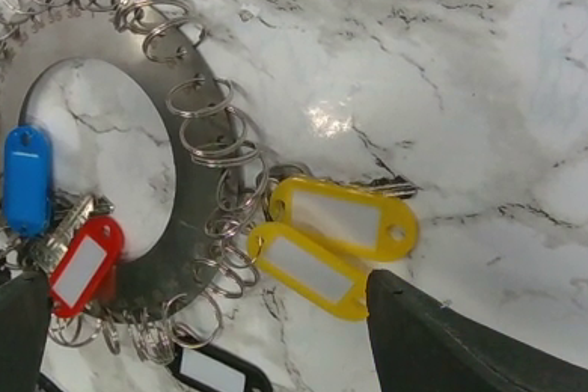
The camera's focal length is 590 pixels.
Best lateral move for the gripper to line up with the red-tagged key at (92, 255): left.
Measured from the gripper's fingertips, the farther of the blue tag and the yellow-tagged key at (296, 260) is the blue tag.
Vertical direction in the photo, the red-tagged key at (92, 255) to the blue tag: up.
